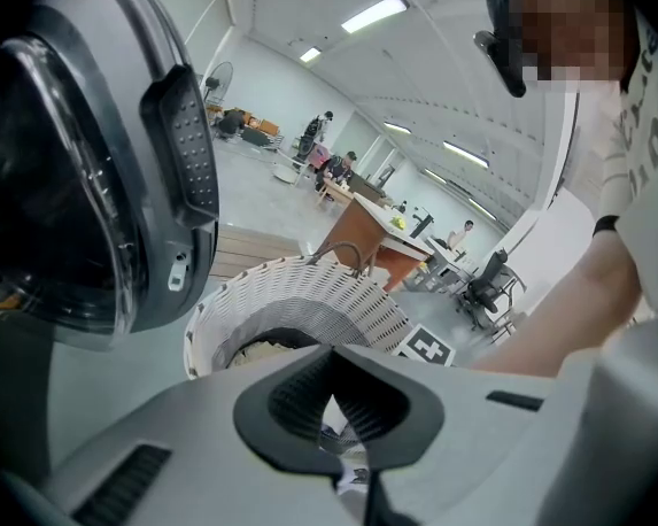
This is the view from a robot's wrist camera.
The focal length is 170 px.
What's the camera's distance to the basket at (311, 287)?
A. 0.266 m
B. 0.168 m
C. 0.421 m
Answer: C
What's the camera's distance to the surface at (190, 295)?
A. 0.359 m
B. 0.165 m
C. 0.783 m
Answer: B
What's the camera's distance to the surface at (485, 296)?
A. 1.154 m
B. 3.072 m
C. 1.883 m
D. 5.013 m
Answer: C
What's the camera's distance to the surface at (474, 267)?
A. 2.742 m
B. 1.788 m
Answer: A
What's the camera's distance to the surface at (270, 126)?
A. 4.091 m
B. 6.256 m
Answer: A
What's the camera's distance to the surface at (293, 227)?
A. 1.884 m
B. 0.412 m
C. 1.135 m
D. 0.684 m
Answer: A
